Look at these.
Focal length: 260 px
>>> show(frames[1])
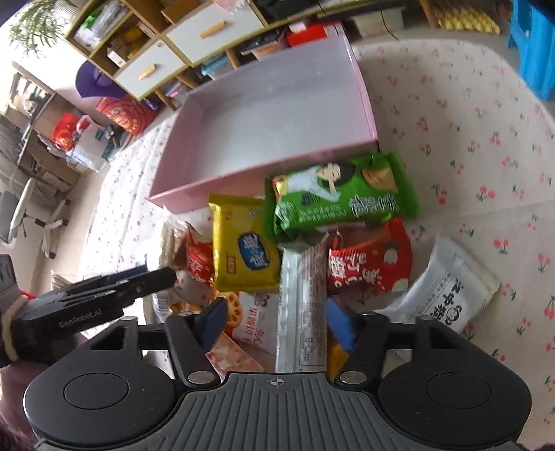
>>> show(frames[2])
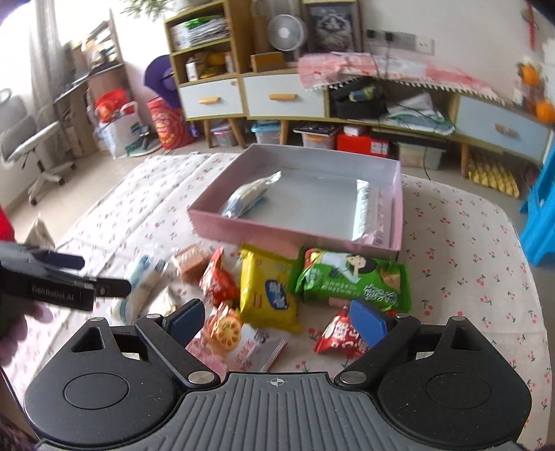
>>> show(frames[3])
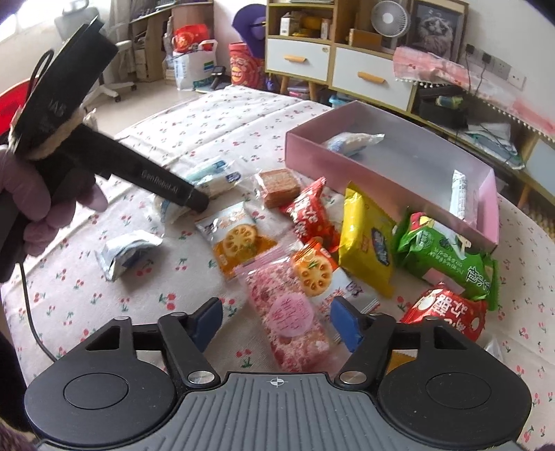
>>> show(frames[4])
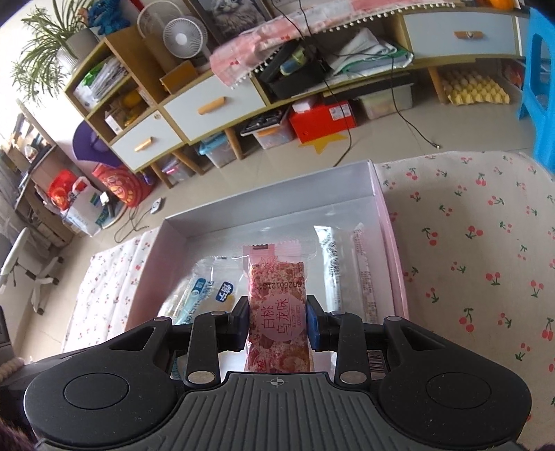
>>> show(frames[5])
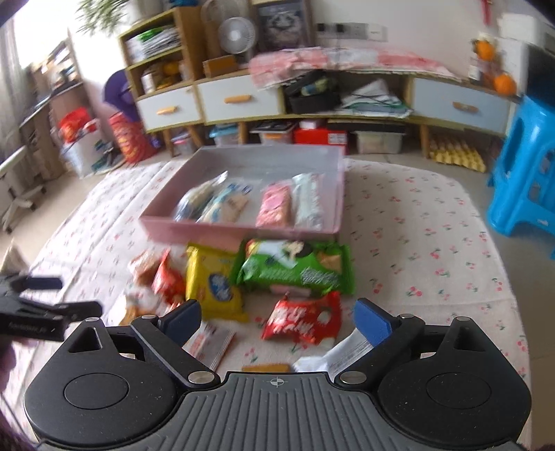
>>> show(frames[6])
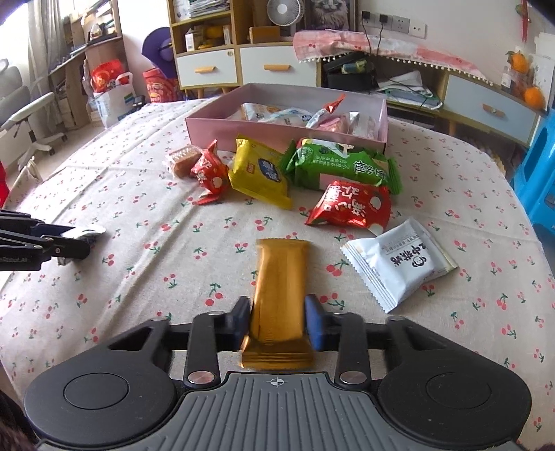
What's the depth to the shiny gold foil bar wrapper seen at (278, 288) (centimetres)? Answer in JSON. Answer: {"value_cm": 14.7}
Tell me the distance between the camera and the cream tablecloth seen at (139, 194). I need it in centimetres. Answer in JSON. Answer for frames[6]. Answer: {"value_cm": 26.8}
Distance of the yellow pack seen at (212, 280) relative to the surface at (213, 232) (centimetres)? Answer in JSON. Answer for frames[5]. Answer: {"value_cm": 6.7}
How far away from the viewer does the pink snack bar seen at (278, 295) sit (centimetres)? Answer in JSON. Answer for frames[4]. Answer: {"value_cm": 12.2}
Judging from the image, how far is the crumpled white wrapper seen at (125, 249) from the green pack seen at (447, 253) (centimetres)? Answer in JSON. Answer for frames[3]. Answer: {"value_cm": 26.5}
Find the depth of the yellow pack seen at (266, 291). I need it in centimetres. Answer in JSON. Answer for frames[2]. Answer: {"value_cm": 23.3}
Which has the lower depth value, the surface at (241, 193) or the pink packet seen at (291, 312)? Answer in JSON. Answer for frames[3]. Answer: {"value": "pink packet seen at (291, 312)"}
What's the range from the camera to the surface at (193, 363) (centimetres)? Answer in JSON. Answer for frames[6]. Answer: {"value_cm": 6.2}
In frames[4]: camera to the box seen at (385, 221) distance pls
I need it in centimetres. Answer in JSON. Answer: {"value_cm": 18.7}
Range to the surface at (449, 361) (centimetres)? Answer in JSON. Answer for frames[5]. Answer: {"value_cm": 5.5}
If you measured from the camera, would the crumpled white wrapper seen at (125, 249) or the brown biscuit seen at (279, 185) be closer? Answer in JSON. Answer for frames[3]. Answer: {"value": "crumpled white wrapper"}
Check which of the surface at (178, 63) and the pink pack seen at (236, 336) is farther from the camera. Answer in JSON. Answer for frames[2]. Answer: {"value": "surface at (178, 63)"}
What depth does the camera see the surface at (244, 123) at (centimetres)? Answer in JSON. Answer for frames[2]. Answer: {"value_cm": 124.7}
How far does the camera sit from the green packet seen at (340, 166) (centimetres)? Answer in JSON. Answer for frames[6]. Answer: {"value_cm": 22.3}
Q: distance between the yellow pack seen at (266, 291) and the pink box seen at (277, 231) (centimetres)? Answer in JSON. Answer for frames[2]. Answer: {"value_cm": 7.1}
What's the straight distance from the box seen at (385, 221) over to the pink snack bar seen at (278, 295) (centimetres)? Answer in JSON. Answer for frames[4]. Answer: {"value_cm": 11.2}
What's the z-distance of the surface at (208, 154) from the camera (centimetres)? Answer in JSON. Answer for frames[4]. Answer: {"value_cm": 107.4}
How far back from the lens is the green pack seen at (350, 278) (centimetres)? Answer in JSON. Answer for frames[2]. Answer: {"value_cm": 22.3}
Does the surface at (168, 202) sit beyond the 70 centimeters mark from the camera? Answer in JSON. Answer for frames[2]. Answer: {"value": false}
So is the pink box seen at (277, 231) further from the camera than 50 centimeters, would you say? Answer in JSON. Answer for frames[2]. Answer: {"value": false}
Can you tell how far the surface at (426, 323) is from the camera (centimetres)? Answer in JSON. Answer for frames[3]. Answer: {"value_cm": 7.9}
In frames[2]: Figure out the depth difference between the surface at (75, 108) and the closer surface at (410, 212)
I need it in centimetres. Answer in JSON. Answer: {"value_cm": 123.2}
